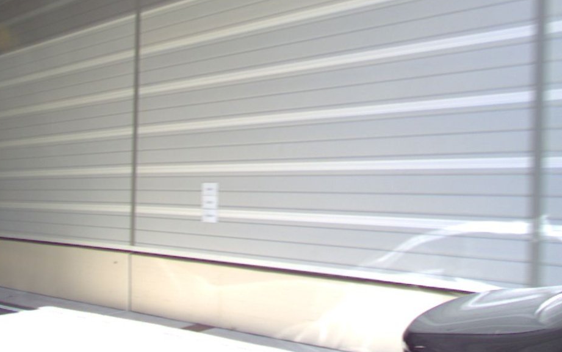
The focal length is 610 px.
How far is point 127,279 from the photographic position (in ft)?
25.8

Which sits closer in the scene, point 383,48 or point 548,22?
point 548,22

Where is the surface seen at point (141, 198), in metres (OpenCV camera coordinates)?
(-1.80, 0.28, 7.72)

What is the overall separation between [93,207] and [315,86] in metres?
3.95

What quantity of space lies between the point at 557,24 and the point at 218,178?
12.2ft

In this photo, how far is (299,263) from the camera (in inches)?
243

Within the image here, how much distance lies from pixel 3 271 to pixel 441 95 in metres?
7.87

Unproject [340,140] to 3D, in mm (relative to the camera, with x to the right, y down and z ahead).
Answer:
(561, -329, 5936)

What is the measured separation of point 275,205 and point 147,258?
2.19 meters

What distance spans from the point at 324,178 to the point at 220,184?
1.42 meters

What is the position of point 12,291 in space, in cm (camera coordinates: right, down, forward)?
(-442, 185, 969)

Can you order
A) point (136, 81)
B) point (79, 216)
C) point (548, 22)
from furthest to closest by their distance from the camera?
1. point (79, 216)
2. point (136, 81)
3. point (548, 22)

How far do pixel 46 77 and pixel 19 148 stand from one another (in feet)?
4.27

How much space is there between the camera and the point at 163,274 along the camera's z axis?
24.3ft

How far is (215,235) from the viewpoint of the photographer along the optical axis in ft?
22.8

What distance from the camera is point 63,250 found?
8.79 metres

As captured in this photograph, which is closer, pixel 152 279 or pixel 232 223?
pixel 232 223

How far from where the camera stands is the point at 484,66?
5113 millimetres

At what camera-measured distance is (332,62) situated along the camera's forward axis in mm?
6092

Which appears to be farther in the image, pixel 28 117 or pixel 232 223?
pixel 28 117

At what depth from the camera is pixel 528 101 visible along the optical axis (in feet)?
16.1

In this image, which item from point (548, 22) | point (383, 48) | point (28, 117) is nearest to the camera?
point (548, 22)

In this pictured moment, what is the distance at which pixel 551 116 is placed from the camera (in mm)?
4804
